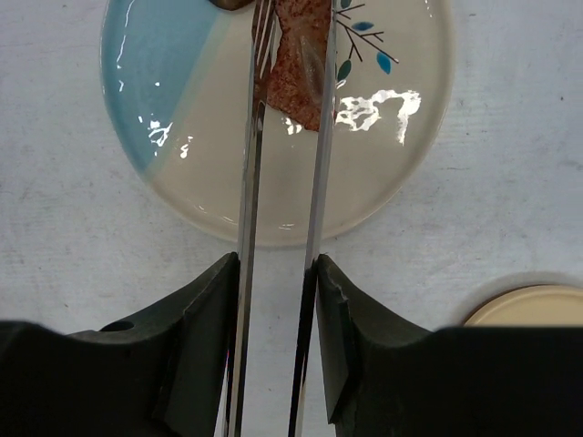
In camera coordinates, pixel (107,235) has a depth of 258mm.
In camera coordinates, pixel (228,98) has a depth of 219mm.
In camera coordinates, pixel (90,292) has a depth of 270mm.
